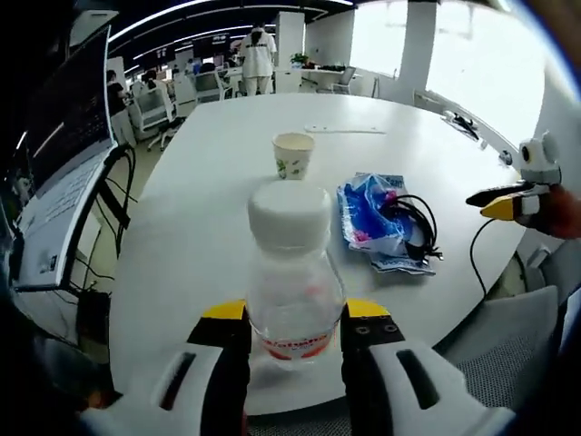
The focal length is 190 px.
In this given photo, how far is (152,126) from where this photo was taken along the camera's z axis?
1814mm

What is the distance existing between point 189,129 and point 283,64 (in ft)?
16.504

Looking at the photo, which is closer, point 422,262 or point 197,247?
point 422,262

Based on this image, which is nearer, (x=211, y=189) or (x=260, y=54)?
(x=211, y=189)

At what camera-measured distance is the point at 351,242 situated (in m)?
0.234

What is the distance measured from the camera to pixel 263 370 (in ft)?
0.499

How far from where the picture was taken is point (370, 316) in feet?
0.275

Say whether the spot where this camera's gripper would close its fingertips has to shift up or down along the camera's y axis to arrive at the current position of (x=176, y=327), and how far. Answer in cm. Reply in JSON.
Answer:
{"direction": "down", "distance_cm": 8.6}

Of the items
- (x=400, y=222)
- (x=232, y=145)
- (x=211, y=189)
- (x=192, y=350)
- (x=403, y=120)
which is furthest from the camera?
(x=403, y=120)

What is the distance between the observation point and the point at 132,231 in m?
0.262

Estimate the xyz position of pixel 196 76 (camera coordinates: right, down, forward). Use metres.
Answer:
(-1.329, -1.863, 1.785)

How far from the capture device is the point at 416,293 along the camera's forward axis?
209 mm

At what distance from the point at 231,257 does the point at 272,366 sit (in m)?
0.150

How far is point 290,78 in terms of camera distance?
2.522 metres

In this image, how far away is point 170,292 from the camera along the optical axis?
0.658 ft

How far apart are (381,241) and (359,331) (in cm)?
16.9

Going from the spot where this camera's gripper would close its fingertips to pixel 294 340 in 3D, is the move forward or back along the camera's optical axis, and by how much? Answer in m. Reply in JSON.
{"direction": "back", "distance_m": 0.040}

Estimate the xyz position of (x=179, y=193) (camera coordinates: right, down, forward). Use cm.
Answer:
(-23.4, -4.5, 33.0)

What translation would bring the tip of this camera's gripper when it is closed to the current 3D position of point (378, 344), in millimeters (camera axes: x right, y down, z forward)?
(34, -1, -67)

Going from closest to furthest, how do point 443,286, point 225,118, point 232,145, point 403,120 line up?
point 443,286
point 232,145
point 225,118
point 403,120

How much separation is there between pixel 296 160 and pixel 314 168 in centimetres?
9.9

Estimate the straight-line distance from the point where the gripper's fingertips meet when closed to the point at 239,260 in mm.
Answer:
140

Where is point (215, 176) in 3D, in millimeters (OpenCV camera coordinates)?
(-166, -82, 365)

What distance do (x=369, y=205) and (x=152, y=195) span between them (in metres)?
0.422

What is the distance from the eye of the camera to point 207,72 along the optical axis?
1740mm

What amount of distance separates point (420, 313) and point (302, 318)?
20.6cm

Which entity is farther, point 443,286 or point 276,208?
point 443,286
